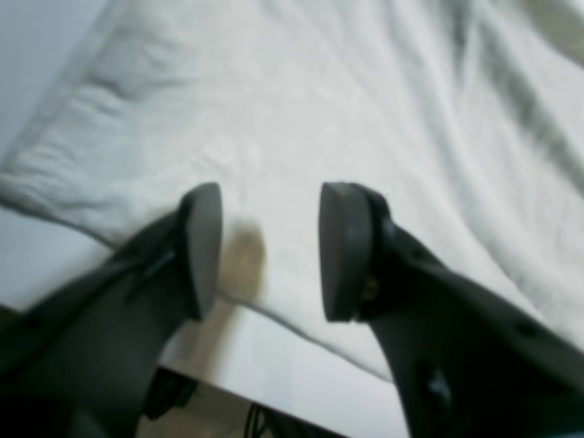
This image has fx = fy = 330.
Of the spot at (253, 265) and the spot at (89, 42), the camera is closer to the spot at (89, 42).
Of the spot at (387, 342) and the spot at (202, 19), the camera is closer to the spot at (387, 342).
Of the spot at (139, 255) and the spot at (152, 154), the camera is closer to the spot at (139, 255).
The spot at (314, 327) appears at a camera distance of 17 centimetres.
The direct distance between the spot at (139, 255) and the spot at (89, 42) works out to 8 centimetres.
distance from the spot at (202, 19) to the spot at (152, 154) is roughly 5 centimetres
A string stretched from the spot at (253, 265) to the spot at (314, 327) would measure 5 centimetres.
